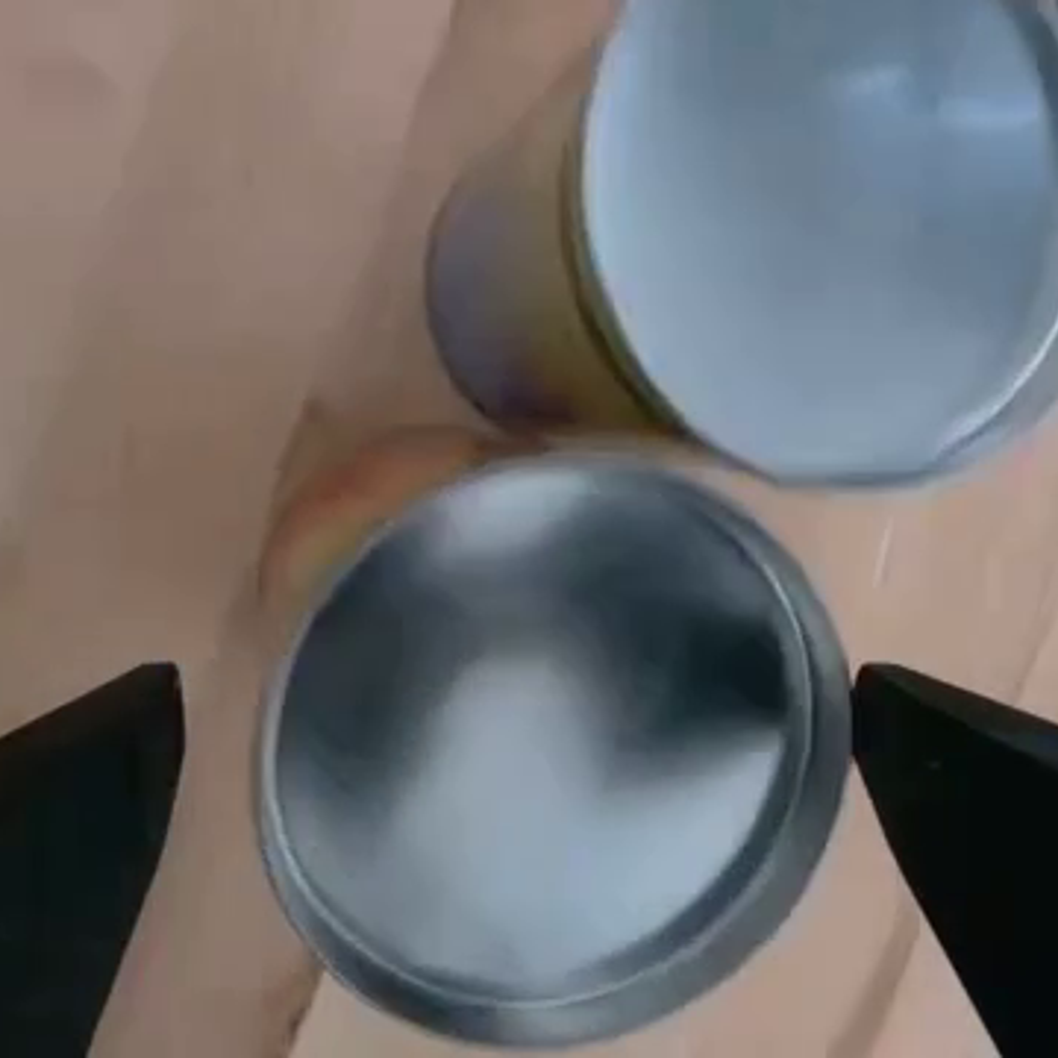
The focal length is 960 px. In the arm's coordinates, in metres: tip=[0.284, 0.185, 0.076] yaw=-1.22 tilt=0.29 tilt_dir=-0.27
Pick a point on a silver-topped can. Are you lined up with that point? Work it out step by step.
Silver-topped can: at (536, 747)
Going straight down, the gripper lands at: (534, 697)
Gap right in the picture ≈ 0.000 m
Gap up in the picture ≈ -0.005 m
Picture right, in the arm's axes = (cos(yaw), sin(yaw)) = (cos(-1.22), sin(-1.22)) = (0.344, -0.939)
Picture up, in the arm's axes = (-sin(yaw), cos(yaw)) = (0.939, 0.344)
Move = gap right * picture right + gap up * picture up = 0.000 * (0.344, -0.939) + (-0.005) * (0.939, 0.344) = (-0.005, -0.002) m
Target = tip + move = (0.284, 0.185) + (-0.005, -0.002) = (0.279, 0.183) m
Distance to move = sqrt((-0.005)^2 + (-0.002)^2) = 0.005 m
Lined up (within 0.02 m)? 0.005 < 0.02, so yes
